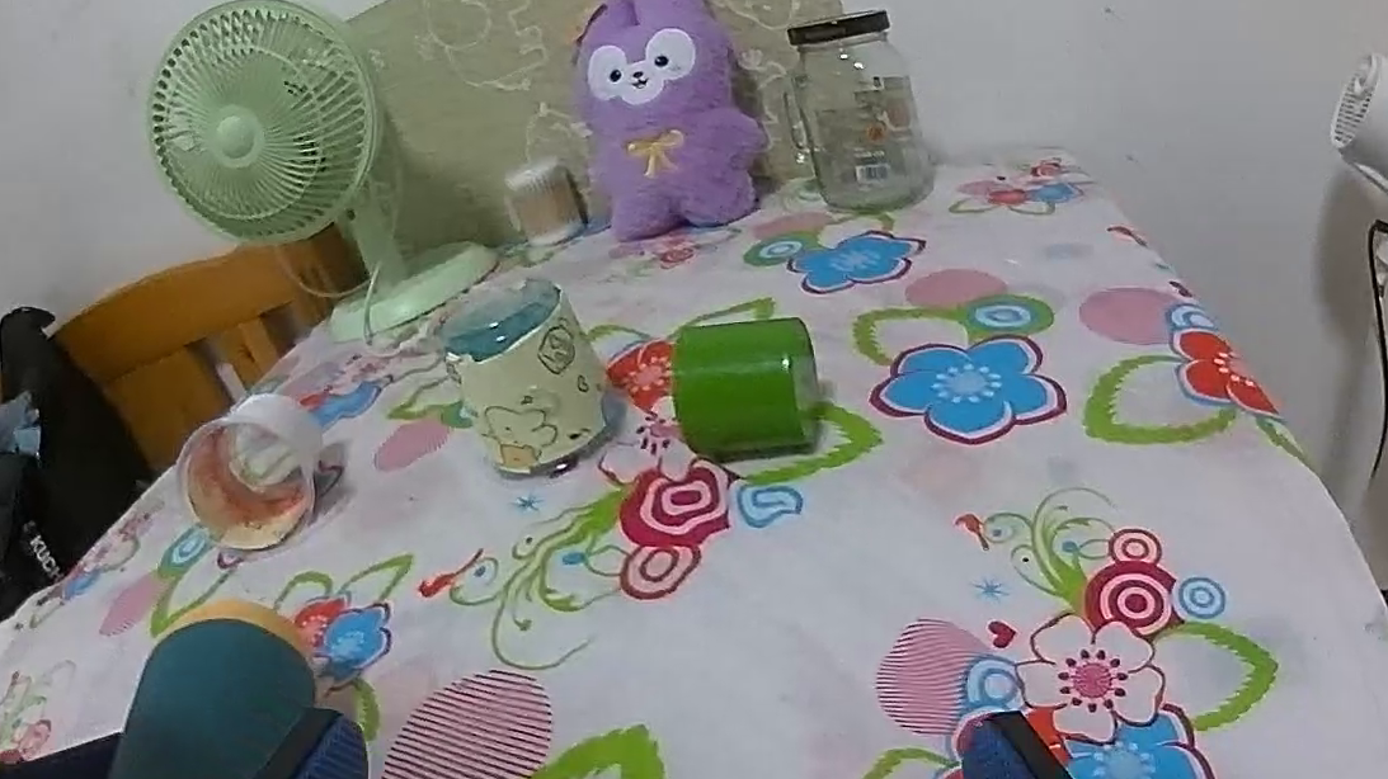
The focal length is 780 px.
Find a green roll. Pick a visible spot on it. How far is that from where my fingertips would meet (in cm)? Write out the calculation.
Where the fingertips would meet: at (669, 717), depth ~ 12.9 cm
Green roll: at (743, 382), depth ~ 28.4 cm
Forward = object depth - fingertip depth = 28.4 - 12.9 = 15.5 cm
Right of the fingertips ~ 2.9 cm
Down from the fingertips ~ -8.1 cm
Distance = sqrt(forward**2 + right**2 + down**2) = sqrt(15.5**2 + 2.9**2 + (-8.1)**2) = 17.7 cm
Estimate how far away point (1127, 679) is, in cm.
17.5
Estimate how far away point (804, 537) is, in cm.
26.2
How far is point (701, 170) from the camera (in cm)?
56.8
